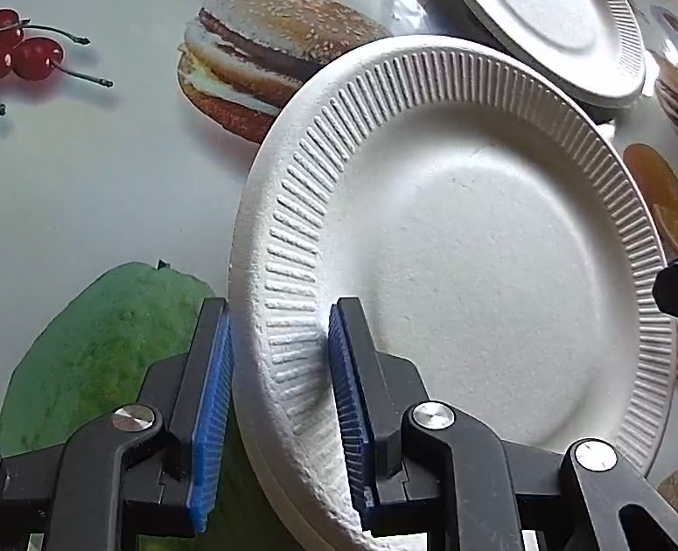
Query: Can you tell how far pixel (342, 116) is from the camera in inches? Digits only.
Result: 5.6
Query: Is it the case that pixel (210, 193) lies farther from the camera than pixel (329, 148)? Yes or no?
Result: Yes.
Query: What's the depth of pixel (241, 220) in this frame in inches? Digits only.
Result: 4.8
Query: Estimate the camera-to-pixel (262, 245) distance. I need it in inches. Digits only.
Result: 4.7
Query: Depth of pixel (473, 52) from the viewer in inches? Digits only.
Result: 6.5
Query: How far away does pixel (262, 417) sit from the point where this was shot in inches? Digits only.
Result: 4.5
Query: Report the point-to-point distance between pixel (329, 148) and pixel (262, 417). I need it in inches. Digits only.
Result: 2.8
